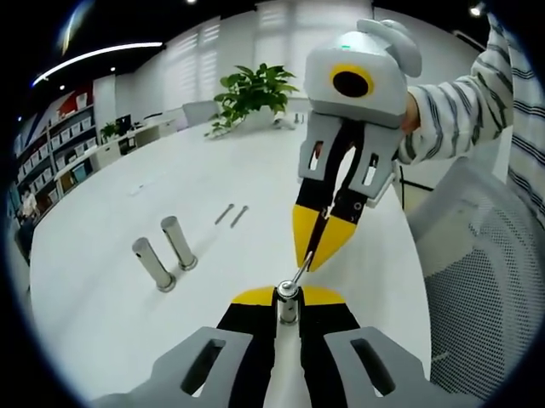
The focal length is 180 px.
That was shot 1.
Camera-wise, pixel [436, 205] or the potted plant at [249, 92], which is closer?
Pixel [436, 205].
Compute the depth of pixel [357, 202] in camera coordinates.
4.7 inches.
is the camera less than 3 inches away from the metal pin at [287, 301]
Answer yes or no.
No.
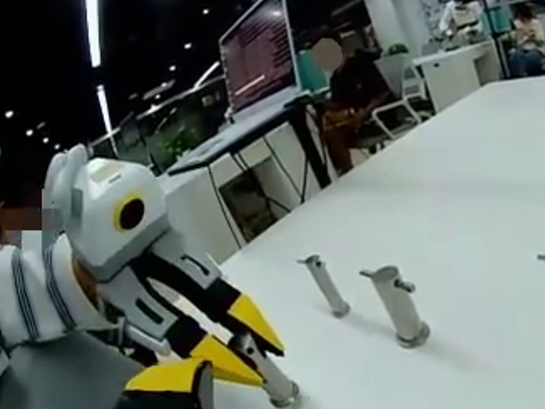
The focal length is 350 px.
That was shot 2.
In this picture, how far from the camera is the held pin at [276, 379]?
9.4 inches.
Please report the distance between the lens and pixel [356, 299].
12.6 inches.
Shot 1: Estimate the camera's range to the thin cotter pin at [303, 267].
5.1 inches.
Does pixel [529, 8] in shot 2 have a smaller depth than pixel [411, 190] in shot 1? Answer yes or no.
No.
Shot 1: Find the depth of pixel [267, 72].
27.6 inches.
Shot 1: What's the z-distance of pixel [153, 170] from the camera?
17.2 inches.
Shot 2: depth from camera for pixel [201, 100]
216.9 inches.
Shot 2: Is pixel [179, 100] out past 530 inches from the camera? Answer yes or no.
No.
